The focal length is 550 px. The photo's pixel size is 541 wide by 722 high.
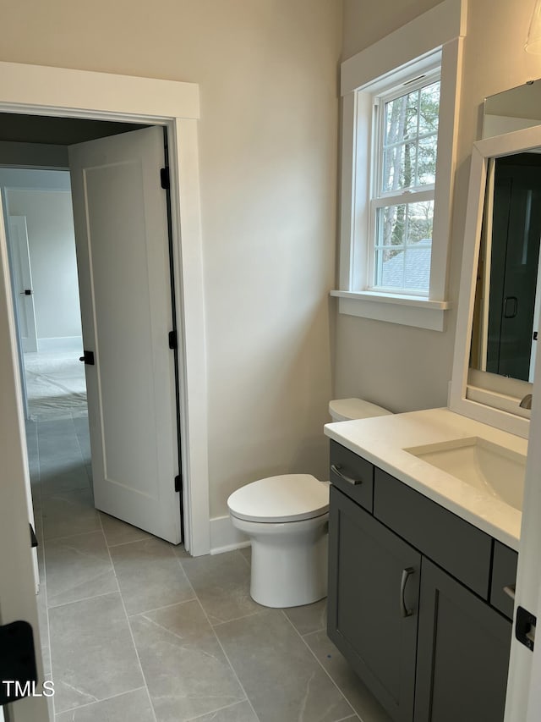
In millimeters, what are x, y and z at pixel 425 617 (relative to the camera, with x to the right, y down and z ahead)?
(407, 672, 1442)

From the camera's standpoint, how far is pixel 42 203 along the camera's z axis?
8578mm

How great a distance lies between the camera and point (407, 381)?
2.39 m

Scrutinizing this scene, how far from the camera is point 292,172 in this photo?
2.67m

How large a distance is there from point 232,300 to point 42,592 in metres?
1.59

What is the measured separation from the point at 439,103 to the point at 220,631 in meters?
2.22

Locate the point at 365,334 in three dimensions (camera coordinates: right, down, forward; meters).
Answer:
(0.46, -0.13, 2.66)

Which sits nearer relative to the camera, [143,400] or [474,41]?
[474,41]

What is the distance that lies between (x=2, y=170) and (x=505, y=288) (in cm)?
499

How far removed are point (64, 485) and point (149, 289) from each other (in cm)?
172

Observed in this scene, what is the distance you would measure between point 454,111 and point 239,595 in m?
2.16

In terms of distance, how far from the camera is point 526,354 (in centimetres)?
179

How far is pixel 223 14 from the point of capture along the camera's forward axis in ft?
7.91

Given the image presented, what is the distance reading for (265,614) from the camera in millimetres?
2336

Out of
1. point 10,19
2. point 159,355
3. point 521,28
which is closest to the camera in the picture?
point 521,28

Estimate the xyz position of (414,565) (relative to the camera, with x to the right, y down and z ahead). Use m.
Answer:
(0.39, 0.55, 1.47)

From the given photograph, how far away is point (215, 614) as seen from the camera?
233 cm

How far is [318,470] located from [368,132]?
174 cm

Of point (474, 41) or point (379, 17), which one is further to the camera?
point (379, 17)

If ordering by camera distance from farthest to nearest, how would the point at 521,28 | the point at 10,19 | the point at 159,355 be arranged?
the point at 159,355
the point at 10,19
the point at 521,28

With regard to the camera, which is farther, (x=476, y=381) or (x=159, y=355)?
(x=159, y=355)

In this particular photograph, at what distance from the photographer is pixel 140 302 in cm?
274

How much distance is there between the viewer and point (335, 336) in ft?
9.59
